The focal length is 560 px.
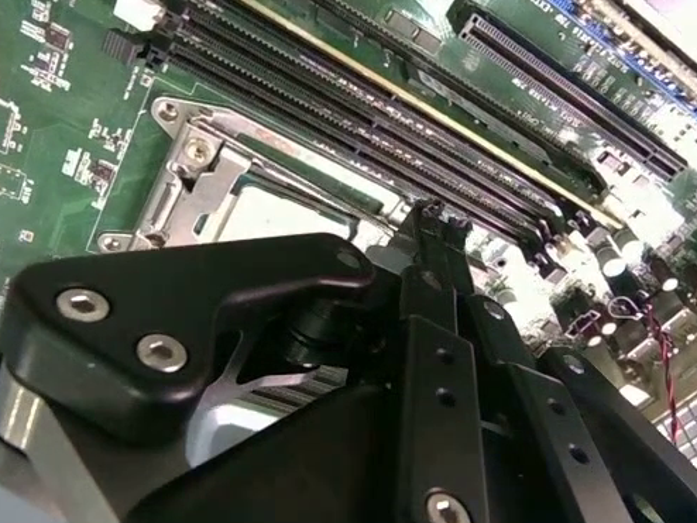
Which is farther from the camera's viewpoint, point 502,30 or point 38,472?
point 502,30

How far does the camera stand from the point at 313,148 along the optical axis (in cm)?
17.8

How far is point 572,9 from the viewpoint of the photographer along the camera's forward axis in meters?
0.14

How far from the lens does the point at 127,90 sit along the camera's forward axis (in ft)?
0.54

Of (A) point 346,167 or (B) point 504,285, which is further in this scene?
(B) point 504,285

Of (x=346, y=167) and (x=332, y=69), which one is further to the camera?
(x=346, y=167)

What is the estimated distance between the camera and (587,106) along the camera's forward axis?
0.523 ft

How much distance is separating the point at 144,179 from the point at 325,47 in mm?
86

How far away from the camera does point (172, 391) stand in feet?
0.23

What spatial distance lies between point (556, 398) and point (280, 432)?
4.8cm

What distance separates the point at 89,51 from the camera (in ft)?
0.52

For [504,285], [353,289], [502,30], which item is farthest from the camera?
[504,285]

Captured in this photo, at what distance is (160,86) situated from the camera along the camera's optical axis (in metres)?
0.17

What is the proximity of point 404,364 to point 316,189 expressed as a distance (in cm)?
10.5

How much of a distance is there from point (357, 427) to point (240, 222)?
116 millimetres

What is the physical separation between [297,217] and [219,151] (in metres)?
0.03

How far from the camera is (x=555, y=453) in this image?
0.259 ft

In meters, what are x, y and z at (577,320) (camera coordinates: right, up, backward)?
(0.090, -0.023, -0.214)

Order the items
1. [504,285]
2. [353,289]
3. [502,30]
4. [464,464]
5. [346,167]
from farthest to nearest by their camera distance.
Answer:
1. [504,285]
2. [346,167]
3. [502,30]
4. [353,289]
5. [464,464]

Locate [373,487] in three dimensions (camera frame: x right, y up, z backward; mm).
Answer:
(3, -29, -72)

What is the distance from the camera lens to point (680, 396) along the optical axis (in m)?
0.21

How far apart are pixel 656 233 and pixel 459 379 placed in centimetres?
15.2

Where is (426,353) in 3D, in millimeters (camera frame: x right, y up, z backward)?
(13, -15, -91)
